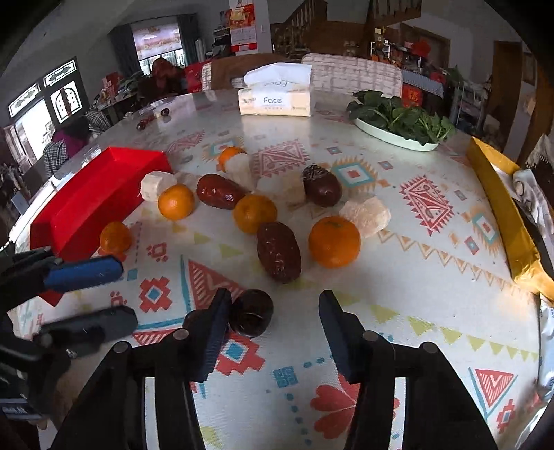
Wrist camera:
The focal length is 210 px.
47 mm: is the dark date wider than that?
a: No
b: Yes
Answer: a
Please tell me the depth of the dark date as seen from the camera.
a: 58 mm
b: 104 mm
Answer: b
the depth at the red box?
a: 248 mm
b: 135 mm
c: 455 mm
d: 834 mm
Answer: a
